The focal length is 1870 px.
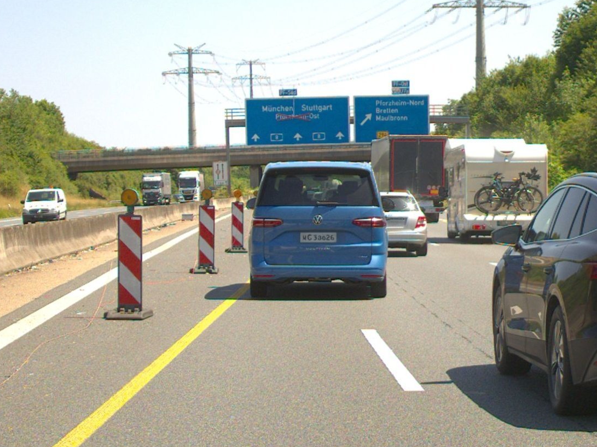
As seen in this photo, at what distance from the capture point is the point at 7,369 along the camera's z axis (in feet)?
51.4

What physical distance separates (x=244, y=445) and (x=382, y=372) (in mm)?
4447

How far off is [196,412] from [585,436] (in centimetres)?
277

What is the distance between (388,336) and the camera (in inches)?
752

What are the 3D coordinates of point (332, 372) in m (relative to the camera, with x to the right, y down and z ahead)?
(0.28, 1.22, 15.36)

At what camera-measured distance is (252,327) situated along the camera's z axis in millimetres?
20533

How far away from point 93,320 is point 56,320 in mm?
419

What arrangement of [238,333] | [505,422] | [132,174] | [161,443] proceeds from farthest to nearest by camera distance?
[132,174] > [238,333] > [505,422] > [161,443]

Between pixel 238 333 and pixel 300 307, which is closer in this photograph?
pixel 238 333

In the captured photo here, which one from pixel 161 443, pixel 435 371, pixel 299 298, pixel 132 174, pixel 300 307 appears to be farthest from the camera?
pixel 299 298

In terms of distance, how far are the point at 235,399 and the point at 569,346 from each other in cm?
258

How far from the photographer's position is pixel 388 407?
43.2 feet

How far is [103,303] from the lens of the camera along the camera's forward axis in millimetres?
24344

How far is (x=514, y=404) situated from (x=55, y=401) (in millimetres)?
3243

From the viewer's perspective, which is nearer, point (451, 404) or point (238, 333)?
point (451, 404)

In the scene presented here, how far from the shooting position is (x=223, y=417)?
1244 cm

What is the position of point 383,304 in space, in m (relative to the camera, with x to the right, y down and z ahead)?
(1.12, 1.06, 24.63)

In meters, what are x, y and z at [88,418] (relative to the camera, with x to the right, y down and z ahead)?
(-1.39, 1.29, 12.51)

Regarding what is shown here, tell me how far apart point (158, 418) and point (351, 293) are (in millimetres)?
14500

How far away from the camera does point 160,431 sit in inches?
460

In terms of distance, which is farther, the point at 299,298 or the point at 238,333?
the point at 299,298

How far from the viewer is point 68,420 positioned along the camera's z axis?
483 inches

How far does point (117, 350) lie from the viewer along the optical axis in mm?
17456
